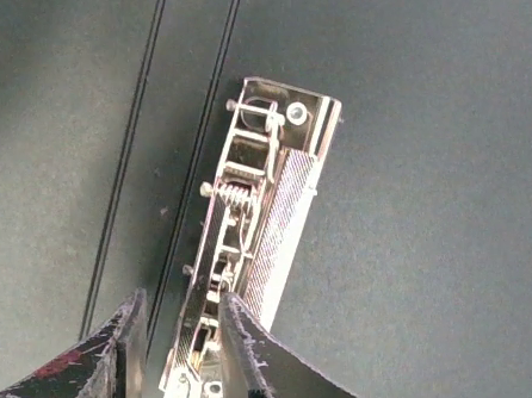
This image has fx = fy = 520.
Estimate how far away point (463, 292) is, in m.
0.156
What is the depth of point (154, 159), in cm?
14.8
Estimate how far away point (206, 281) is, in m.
0.150
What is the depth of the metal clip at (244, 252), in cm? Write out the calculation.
True span ≈ 2.7 cm
Opposite edges: (201, 239), (289, 267)
Apparent span = √((289 - 201)² + (267 - 239)²) = 92 px
Depth = focal length · true span / apparent span = 520 · 2.7 / 92 = 15.3 cm
